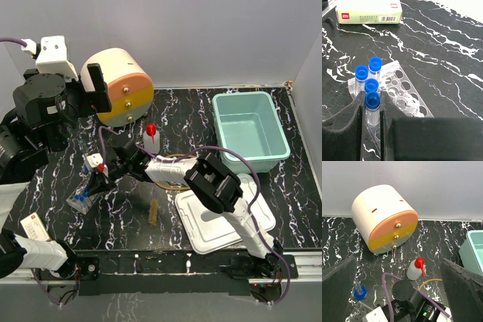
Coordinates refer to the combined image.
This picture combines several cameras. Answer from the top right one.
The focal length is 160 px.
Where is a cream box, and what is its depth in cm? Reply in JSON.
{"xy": [368, 7], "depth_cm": 27.3}
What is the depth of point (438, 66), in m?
0.272
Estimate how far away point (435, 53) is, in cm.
28.6
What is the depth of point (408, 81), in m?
0.251
